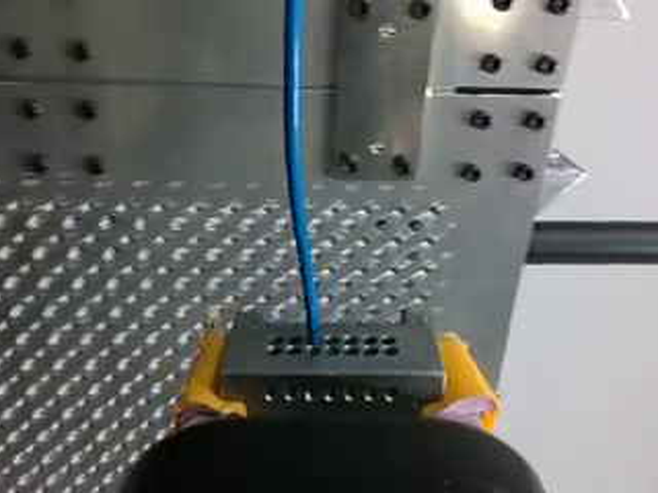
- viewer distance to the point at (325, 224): 14.5 in
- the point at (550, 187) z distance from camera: 15.1 in
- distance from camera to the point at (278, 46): 12.7 in
